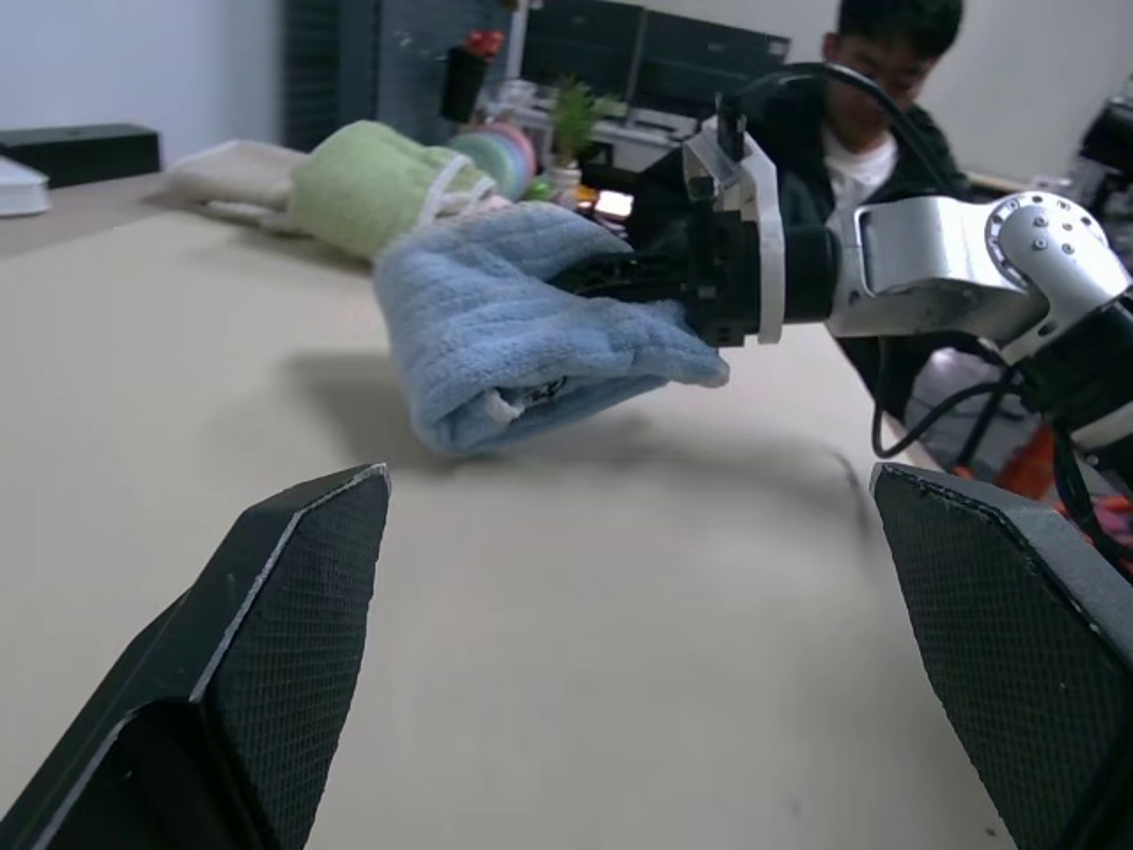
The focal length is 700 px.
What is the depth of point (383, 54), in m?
1.060
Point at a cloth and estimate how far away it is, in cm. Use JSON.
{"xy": [372, 185], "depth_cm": 53.5}
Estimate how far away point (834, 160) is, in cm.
108.6
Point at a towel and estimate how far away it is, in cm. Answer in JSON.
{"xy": [505, 358], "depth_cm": 29.5}
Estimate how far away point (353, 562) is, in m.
0.087
